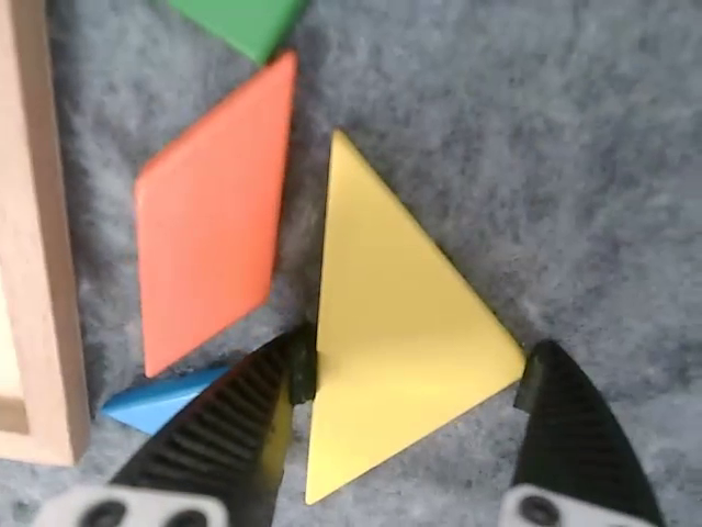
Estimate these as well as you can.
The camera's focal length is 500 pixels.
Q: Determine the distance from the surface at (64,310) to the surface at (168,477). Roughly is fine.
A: About 2 in.
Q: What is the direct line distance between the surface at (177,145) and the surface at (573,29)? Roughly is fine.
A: About 3 in.
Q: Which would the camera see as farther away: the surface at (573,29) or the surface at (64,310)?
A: The surface at (64,310).
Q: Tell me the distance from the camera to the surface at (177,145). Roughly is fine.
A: About 4 in.
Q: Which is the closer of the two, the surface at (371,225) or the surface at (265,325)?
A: The surface at (371,225).
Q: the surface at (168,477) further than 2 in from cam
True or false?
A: True.
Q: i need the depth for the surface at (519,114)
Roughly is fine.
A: About 4 in.
